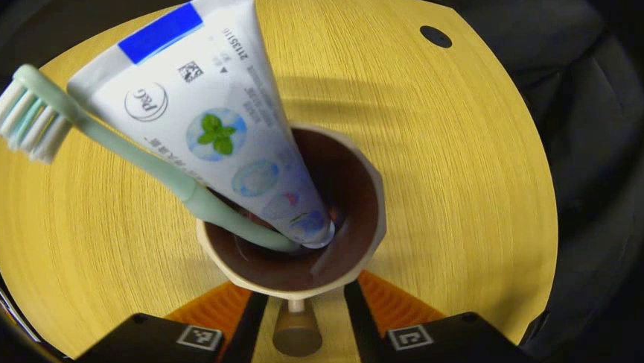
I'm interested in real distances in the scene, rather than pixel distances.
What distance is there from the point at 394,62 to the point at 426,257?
24.2 cm

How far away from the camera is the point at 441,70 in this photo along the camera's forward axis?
0.25m

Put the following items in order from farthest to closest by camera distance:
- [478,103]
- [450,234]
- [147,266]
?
[478,103]
[450,234]
[147,266]

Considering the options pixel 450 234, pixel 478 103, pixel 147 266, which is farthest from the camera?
pixel 478 103

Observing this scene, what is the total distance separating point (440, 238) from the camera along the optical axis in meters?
0.20

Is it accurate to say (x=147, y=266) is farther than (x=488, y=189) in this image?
No

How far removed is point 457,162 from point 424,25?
253 millimetres

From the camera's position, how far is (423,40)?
259 millimetres

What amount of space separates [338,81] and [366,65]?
46mm

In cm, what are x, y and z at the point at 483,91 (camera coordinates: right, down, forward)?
(23.0, -14.2, 25.7)

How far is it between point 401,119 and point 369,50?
107 millimetres

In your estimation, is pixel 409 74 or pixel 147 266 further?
pixel 409 74

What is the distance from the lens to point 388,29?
9.91 inches

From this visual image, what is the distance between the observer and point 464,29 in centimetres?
29.0

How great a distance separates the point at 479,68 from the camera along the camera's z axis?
26.8 cm

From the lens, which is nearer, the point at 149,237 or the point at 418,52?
the point at 149,237

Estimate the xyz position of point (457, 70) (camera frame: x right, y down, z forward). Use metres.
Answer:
(0.188, -0.171, 0.256)

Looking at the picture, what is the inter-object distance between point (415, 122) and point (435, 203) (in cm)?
9.3

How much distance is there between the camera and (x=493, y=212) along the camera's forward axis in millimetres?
220

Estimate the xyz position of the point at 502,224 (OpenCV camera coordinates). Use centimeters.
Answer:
(21.3, 5.8, 21.9)

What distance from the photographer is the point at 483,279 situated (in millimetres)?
202

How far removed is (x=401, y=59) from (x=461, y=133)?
122 millimetres

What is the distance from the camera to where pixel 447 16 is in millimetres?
290
